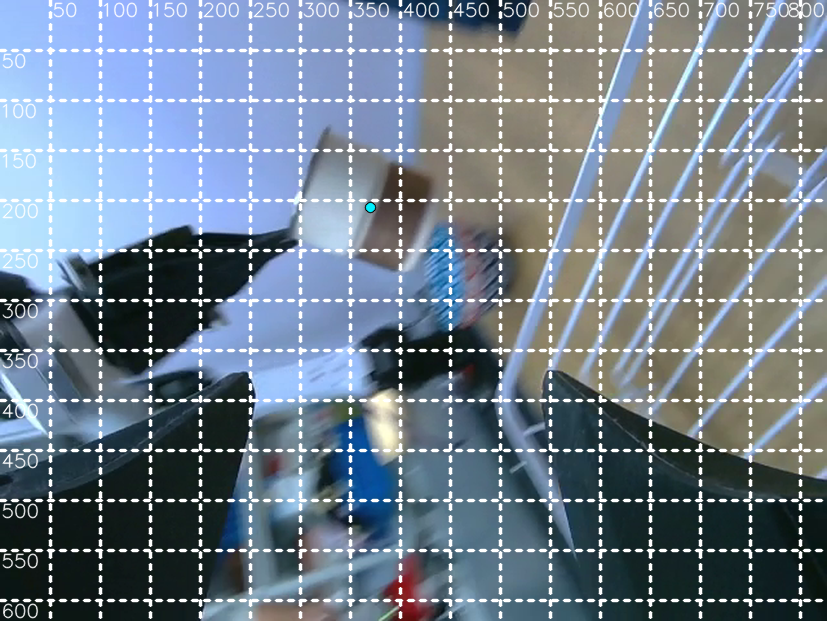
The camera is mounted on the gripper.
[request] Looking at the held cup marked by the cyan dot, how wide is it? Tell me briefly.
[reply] Just about 3.4 inches.
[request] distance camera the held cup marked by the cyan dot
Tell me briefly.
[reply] Roughly 12.6 inches.
